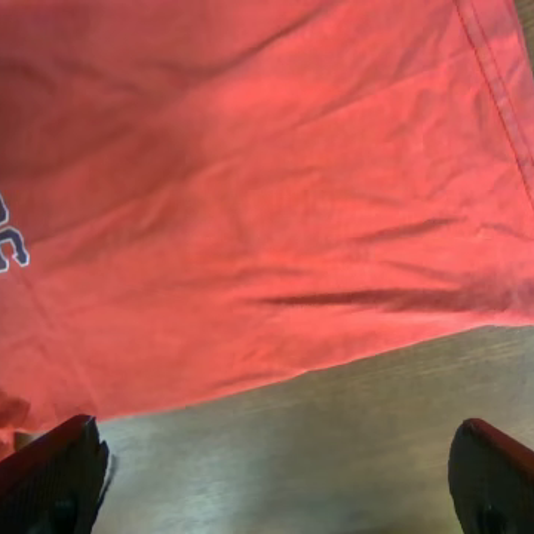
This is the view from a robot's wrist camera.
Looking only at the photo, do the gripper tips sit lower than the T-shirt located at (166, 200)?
yes
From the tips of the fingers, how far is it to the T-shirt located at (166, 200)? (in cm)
23.1
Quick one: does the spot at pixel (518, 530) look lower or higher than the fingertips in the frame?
lower
